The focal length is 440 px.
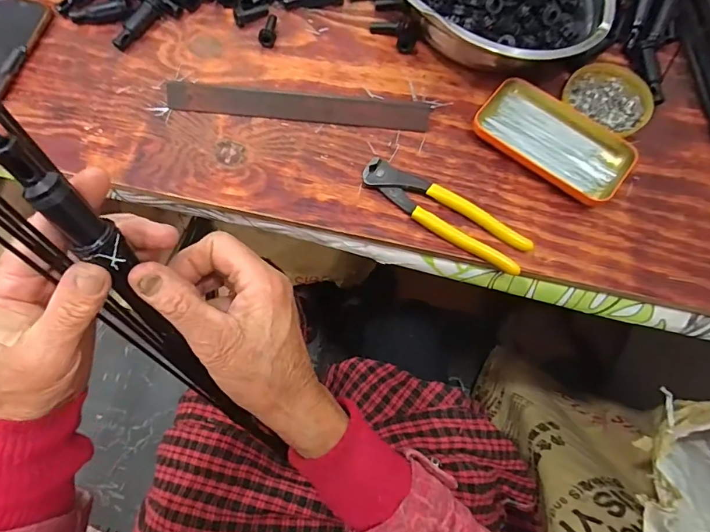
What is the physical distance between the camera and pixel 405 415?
524 mm

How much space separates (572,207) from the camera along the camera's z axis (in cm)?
43.5

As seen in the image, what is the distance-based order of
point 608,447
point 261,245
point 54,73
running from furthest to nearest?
1. point 261,245
2. point 608,447
3. point 54,73

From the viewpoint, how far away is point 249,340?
0.245 m

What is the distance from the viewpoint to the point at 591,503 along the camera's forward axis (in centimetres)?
62.2

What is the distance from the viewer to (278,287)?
25.8cm

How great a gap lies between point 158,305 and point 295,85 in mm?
315

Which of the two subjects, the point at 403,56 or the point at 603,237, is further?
the point at 403,56

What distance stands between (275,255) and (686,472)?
0.994 metres

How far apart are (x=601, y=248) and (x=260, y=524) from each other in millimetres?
423

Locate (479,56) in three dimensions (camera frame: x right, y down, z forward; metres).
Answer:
(0.126, -0.214, 0.458)

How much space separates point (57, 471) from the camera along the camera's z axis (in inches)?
10.52

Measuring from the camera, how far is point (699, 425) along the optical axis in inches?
20.02

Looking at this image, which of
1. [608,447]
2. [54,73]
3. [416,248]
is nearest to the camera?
[416,248]

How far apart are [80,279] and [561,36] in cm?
49.0

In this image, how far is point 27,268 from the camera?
8.65 inches

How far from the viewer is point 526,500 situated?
585mm

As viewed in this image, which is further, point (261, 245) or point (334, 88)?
point (261, 245)

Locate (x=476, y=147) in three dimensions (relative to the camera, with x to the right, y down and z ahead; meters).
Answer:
(0.120, -0.118, 0.448)

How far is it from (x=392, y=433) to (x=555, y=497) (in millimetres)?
324

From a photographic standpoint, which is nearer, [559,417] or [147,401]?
[559,417]

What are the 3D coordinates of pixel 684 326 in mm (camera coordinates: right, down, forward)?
(306, 57, 431)

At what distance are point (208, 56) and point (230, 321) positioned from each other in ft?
1.176
